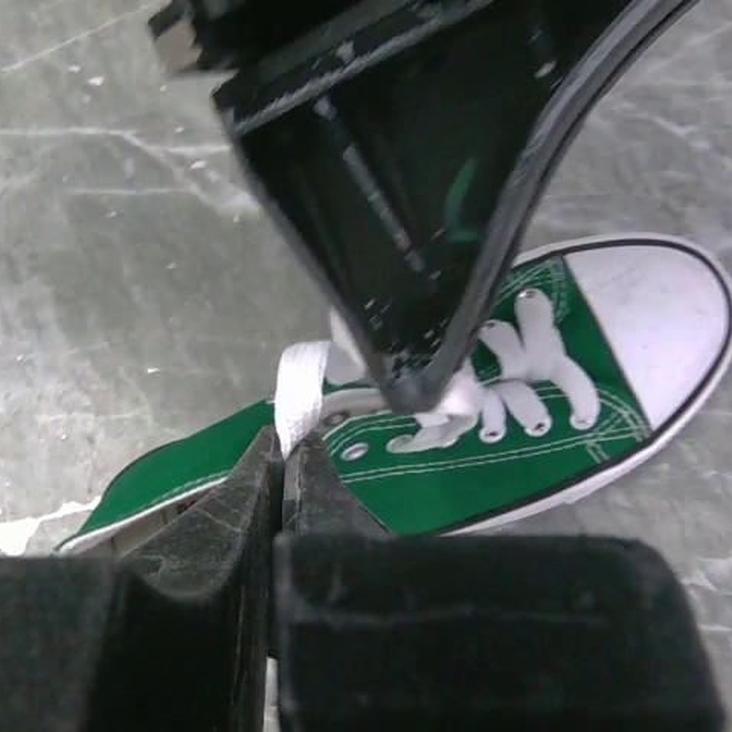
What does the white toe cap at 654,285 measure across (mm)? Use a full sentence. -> The estimated width of the white toe cap at 654,285 is 50 mm.
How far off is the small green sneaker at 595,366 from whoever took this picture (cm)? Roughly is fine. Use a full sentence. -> The distance between the lens and the small green sneaker at 595,366 is 23 cm.
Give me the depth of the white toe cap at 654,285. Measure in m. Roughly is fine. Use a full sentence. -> The white toe cap at 654,285 sits 0.24 m from the camera.
